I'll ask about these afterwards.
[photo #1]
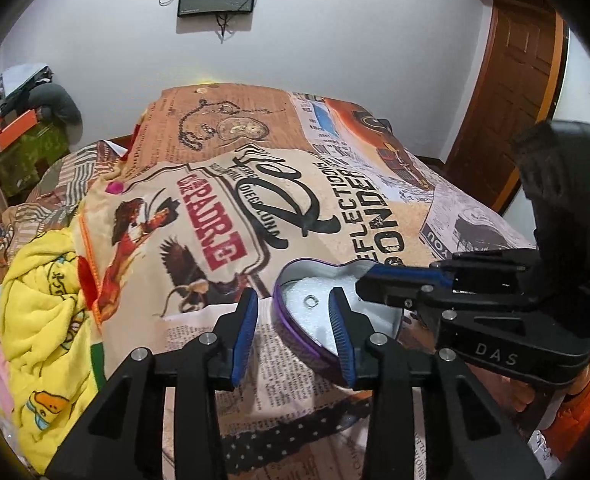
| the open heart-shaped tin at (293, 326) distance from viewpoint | 145 millimeters |
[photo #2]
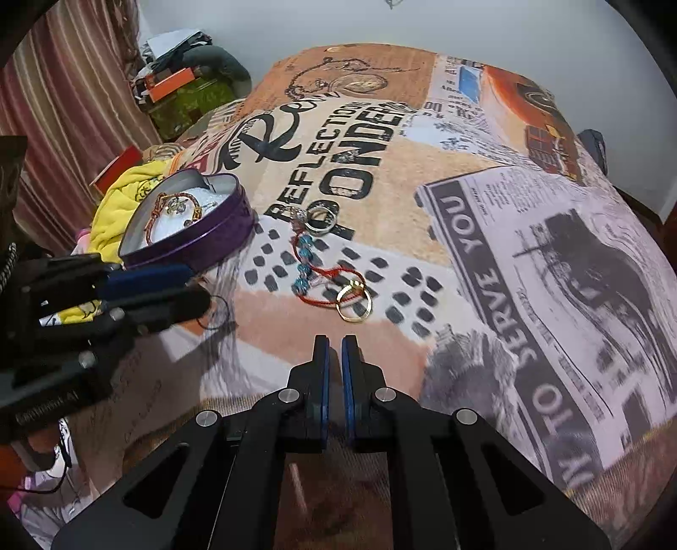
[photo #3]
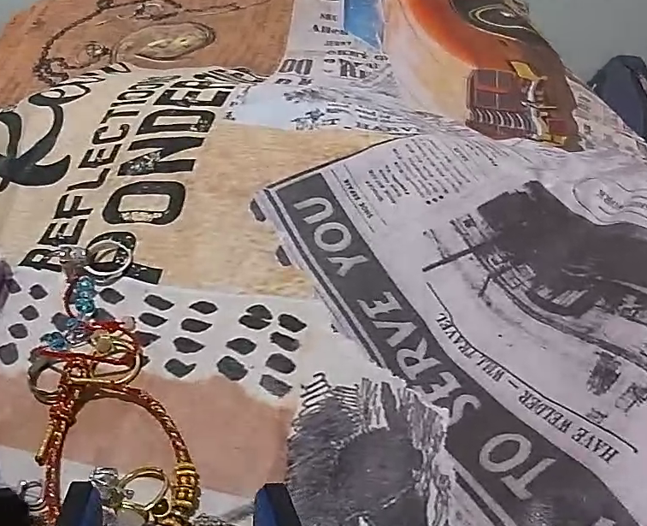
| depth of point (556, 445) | 135 millimeters |
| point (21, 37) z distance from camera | 590 millimeters |
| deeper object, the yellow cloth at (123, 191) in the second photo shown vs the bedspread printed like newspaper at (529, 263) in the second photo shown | The yellow cloth |
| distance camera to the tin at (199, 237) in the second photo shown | 146 millimeters |
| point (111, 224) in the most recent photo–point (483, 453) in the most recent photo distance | 188 millimeters |
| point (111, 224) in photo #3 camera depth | 235 millimeters |
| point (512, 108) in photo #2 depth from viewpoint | 346 millimeters |
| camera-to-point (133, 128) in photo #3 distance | 281 millimeters |
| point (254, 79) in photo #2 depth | 1299 millimeters |
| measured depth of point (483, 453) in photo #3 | 146 millimeters |
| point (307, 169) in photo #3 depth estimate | 252 millimeters |
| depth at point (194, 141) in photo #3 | 267 millimeters |
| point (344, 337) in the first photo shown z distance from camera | 88 millimeters |
